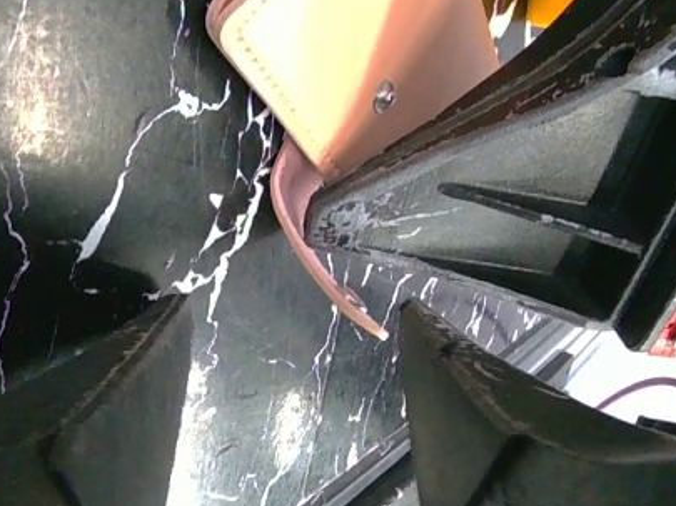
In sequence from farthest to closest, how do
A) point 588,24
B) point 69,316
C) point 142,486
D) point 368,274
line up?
1. point 368,274
2. point 588,24
3. point 69,316
4. point 142,486

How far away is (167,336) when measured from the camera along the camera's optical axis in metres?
0.118

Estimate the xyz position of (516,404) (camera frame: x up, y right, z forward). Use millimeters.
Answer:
(-20, 23, 87)

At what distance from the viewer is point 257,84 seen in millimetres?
137

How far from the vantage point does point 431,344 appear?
0.368ft

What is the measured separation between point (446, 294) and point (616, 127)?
0.512 feet

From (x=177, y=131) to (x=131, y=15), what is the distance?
0.087 feet

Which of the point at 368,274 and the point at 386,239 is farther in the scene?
the point at 368,274

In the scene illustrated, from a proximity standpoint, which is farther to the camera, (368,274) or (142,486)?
(368,274)

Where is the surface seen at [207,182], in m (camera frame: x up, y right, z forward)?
(0.016, -0.030, 0.148)

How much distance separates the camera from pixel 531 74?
154mm

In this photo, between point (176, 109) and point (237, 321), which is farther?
point (237, 321)

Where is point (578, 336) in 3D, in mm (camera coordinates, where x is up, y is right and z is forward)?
(-73, 211, 590)

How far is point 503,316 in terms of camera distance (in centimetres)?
38.8

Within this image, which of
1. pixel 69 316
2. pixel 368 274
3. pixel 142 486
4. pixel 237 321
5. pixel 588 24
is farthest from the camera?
pixel 368 274

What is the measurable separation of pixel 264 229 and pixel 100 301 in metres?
0.051

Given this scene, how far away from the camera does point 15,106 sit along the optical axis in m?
0.104

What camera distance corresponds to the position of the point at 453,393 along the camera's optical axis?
0.096 meters

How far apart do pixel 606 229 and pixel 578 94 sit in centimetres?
3.6

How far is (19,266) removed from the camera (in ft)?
0.376

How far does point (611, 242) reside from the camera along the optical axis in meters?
0.157

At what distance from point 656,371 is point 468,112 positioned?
0.682 meters

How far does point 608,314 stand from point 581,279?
0.012 metres
